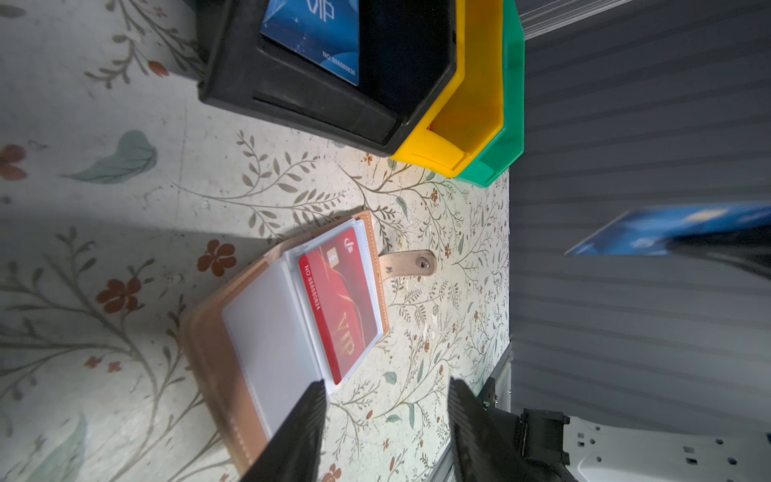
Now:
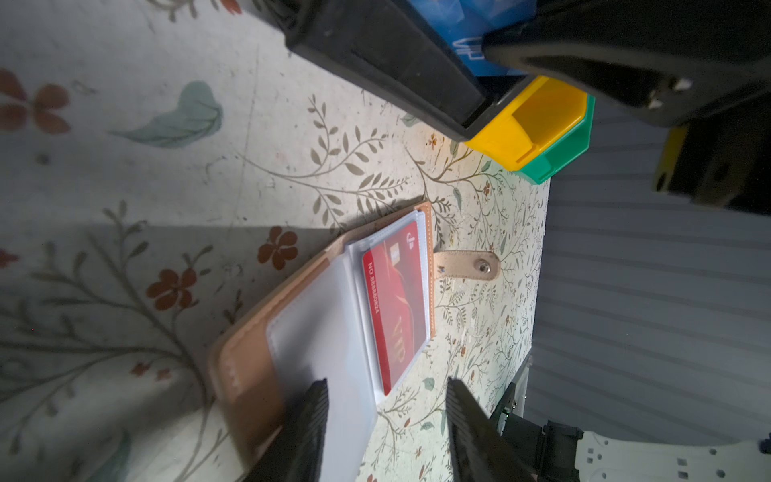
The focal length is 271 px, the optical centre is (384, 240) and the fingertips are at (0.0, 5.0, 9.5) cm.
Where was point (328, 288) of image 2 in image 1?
[267, 290]
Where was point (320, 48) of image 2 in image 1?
[226, 99]
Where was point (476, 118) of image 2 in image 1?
[391, 137]
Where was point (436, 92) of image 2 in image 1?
[346, 120]
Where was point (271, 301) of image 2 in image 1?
[211, 302]
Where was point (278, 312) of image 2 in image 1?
[219, 311]
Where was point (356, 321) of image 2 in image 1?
[299, 318]
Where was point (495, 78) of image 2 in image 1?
[402, 104]
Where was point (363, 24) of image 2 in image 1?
[260, 79]
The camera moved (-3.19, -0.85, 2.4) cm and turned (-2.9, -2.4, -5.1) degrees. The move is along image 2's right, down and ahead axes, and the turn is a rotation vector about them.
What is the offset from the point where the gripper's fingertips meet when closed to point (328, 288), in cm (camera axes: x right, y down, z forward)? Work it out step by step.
Same point in image 1: (267, 290)
Lens distortion: small
With the camera's turn undone = (267, 290) rotated by (2.9, 2.4, 5.1) degrees = (278, 265)
Disparity in x = 278 - 328 = -50 px
Pixels from centre = 278 - 384 = -106 px
Depth = (focal length * move right - pixels from centre * move ahead) / disparity = (271 * (-3.19) - (-106) * 2.4) / (-50) = (-864.49 - (-254.4)) / (-50) = -610.09 / (-50) = 12.2 cm
Right of the camera: about -2.5 cm
Down from the camera: about 2.0 cm
From the fingertips = (right, down, depth) - fingertips = (-2.5, 2.0, 12.2) - (0.0, 5.0, 9.5) = (-2.5, -3.0, 2.7) cm
Between the fingers? no
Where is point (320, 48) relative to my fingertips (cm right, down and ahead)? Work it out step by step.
Same point in image 1: (226, 99)
Lens distortion: small
With the camera's turn undone = (226, 99) rotated by (2.9, 2.4, 5.1) degrees = (250, 71)
Disparity in x = 250 - 320 = -70 px
Pixels from centre = 250 - 384 = -134 px
Depth = (focal length * move right - pixels from centre * move ahead) / disparity = (271 * (-3.19) - (-134) * 2.4) / (-70) = (-864.49 - (-321.6)) / (-70) = -542.89 / (-70) = 7.8 cm
Right of the camera: about -1.9 cm
Down from the camera: about -5.2 cm
From the fingertips = (right, down, depth) - fingertips = (-1.9, -5.2, 7.8) - (0.0, 5.0, 9.5) = (-1.9, -10.2, -1.7) cm
Between the fingers? no
